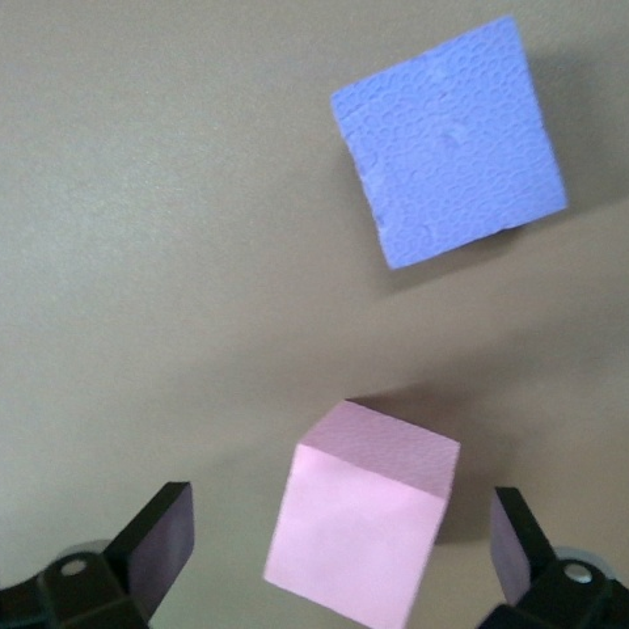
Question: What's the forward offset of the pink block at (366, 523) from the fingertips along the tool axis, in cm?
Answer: About 2.0 centimeters.

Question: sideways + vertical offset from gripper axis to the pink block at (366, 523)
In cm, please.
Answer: Right by 0.7 centimeters; down by 1.4 centimeters.

